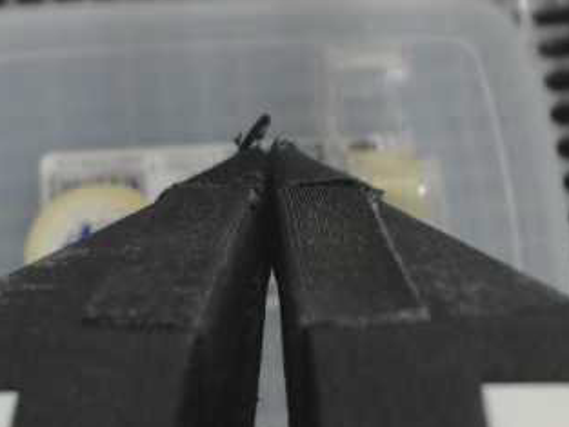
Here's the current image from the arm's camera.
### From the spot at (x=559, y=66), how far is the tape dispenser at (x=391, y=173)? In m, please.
about 0.161 meters

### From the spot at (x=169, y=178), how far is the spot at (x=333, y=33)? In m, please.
about 0.078 meters

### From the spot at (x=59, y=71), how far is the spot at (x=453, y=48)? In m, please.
about 0.133 meters

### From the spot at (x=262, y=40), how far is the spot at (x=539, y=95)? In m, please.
about 0.092 meters

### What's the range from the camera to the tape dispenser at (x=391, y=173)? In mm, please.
about 339 millimeters

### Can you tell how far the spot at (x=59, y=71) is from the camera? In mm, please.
about 372 millimeters

